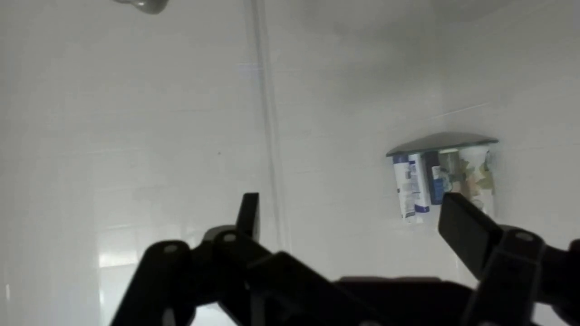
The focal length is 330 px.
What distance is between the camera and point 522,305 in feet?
0.25

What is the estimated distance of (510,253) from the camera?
0.333 ft

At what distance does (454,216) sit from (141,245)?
0.54 metres

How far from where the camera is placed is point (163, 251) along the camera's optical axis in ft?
0.34

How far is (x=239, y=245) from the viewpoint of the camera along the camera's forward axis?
111 millimetres

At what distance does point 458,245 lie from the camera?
0.473 ft

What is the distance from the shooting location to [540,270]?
93 millimetres

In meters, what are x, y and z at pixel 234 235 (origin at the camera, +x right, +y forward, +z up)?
(-0.020, 0.116, -0.025)

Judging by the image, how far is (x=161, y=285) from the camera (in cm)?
9.1

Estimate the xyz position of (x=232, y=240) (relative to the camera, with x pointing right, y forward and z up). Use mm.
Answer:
(-20, 113, -26)

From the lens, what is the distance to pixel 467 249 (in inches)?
5.42

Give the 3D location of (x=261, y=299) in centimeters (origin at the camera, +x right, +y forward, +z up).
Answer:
(-0.9, 9.5, -3.9)

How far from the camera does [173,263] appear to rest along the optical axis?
0.10 metres
